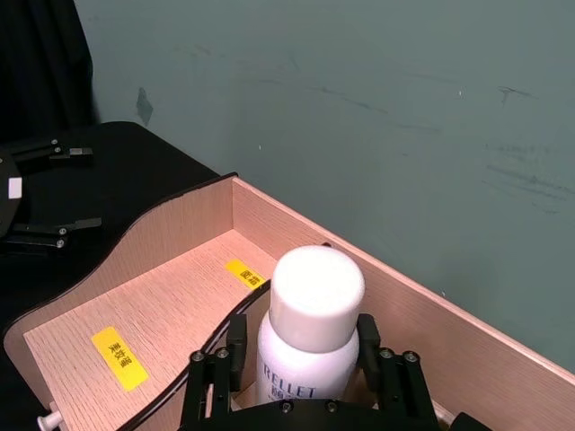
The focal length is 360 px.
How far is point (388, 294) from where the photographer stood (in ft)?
0.725

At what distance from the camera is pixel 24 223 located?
0.264 m

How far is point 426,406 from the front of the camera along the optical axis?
115mm

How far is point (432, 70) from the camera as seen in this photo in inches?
11.63

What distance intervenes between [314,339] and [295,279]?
2.2cm

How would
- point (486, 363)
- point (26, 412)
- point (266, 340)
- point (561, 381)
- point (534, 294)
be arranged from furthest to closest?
point (534, 294) > point (26, 412) > point (486, 363) > point (561, 381) > point (266, 340)

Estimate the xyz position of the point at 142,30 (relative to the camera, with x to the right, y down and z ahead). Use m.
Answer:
(-0.243, -0.314, 0.596)

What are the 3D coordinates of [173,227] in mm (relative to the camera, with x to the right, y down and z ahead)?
(-87, 9, 276)

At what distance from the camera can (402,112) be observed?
1.078ft

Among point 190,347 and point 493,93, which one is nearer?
point 190,347

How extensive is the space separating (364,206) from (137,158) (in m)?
0.415

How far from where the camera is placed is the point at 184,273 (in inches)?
10.91

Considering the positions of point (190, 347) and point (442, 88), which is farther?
point (442, 88)

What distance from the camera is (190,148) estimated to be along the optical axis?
63.0cm

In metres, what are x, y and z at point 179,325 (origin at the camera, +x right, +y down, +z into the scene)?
(-0.071, 0.074, 0.237)

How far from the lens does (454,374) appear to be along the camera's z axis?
0.681 ft

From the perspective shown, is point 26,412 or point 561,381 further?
point 26,412

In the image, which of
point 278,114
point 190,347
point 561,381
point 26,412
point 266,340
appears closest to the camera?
point 266,340

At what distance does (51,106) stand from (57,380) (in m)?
0.777

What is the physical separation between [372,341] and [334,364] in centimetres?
2.3

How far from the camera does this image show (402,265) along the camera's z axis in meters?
0.395

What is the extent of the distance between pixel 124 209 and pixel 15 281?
0.506 ft

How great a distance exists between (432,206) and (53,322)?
0.326m
